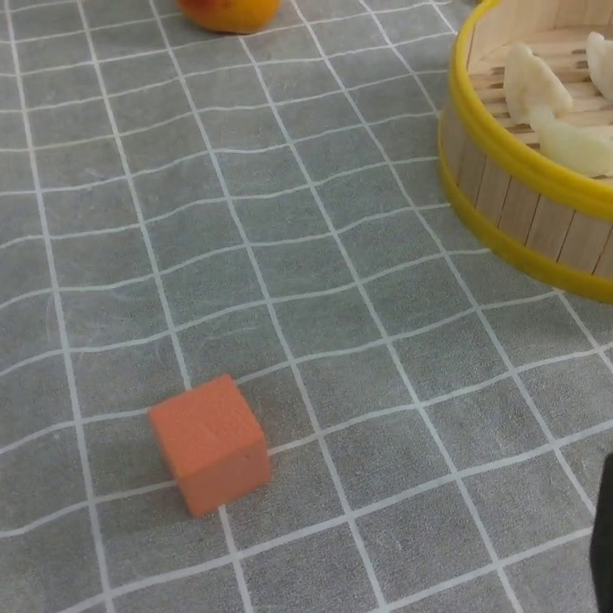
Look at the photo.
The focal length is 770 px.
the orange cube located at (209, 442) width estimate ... 4 centimeters.
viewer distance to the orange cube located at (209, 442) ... 30 centimeters.
